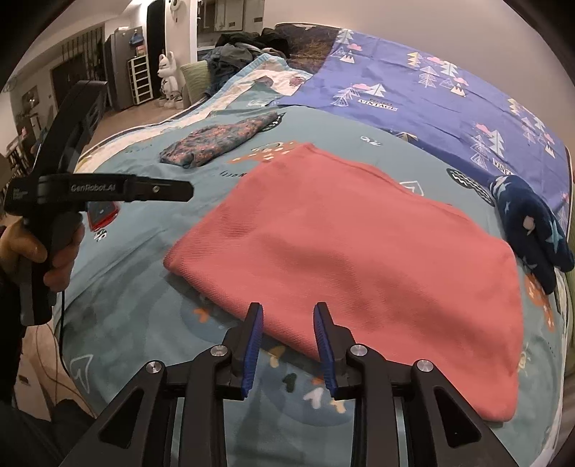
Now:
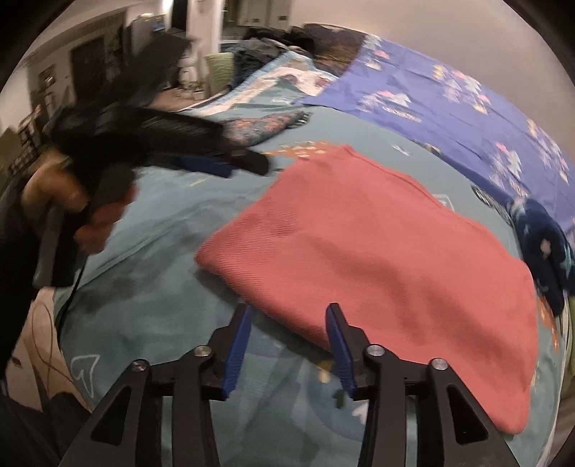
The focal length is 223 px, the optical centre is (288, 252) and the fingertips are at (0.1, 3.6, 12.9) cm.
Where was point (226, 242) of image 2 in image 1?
[188, 246]
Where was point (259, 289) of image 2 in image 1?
[220, 288]
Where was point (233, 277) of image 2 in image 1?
[195, 278]
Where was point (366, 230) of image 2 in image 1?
[319, 224]
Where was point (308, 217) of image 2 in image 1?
[264, 217]
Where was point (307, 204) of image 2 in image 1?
[263, 205]
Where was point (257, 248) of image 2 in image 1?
[216, 250]
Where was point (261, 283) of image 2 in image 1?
[221, 283]
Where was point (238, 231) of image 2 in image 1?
[198, 235]
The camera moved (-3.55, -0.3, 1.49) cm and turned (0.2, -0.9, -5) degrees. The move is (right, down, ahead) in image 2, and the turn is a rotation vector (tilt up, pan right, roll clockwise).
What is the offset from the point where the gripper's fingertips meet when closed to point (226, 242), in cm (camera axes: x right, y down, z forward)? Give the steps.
Same point in image 1: (188, 246)
Lens distortion: too large to triangulate
Depth ≈ 16.6 cm
Right of the camera ≈ -4.8 cm
Down from the camera ≈ -0.8 cm
From the fingertips = (right, down, depth) − fingertips = (-4.8, -0.8, 16.6) − (0.1, 3.6, 12.9) = (-4.9, -4.4, 3.7) cm
Between the fingers? no
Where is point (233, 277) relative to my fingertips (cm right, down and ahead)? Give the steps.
Same point in image 1: (195, 278)
Lens distortion: too large to triangulate
Depth ≈ 14.9 cm
Right of the camera = (x − centre x) × depth / focal length = (233 − 288) × 14.9 / 223 = -3.7 cm
Down from the camera = (y − centre y) × depth / focal length = (277 − 252) × 14.9 / 223 = 1.7 cm
From the fingertips = (right, down, depth) − fingertips = (-3.7, 1.7, 14.9) − (0.1, 3.6, 12.9) = (-3.8, -1.9, 2.0) cm
Between the fingers? no
